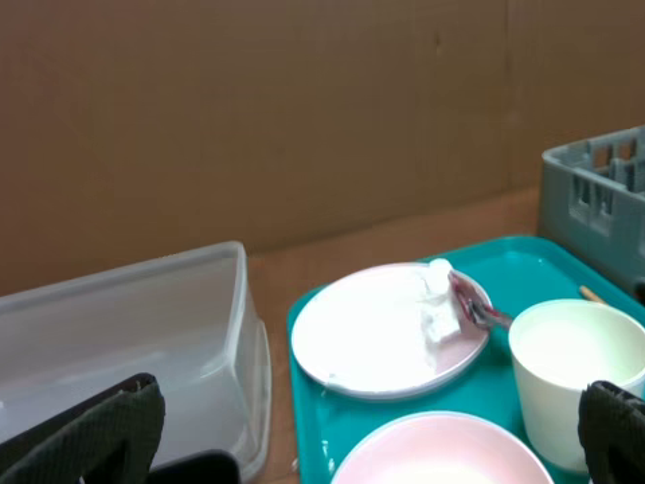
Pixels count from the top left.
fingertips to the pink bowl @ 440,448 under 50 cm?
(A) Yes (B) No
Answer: A
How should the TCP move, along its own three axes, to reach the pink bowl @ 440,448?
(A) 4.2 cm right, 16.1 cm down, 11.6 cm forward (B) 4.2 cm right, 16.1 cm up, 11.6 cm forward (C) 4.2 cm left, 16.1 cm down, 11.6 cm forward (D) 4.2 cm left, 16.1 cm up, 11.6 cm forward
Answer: A
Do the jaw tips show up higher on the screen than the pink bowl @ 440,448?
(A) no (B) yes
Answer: B
